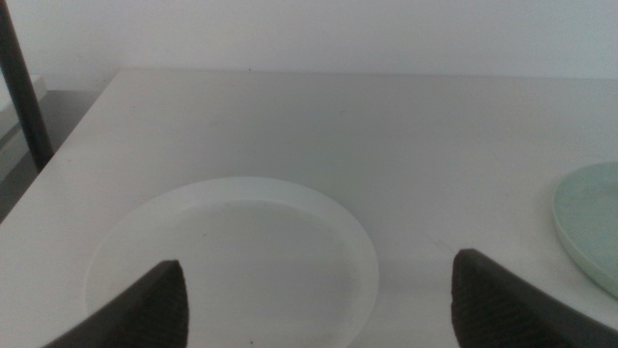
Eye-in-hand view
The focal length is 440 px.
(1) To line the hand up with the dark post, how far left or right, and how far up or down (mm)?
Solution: Left: 253 mm and up: 32 mm.
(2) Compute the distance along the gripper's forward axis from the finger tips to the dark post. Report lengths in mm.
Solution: ~278 mm.
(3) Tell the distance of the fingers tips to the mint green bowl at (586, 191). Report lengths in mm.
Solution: ~396 mm.
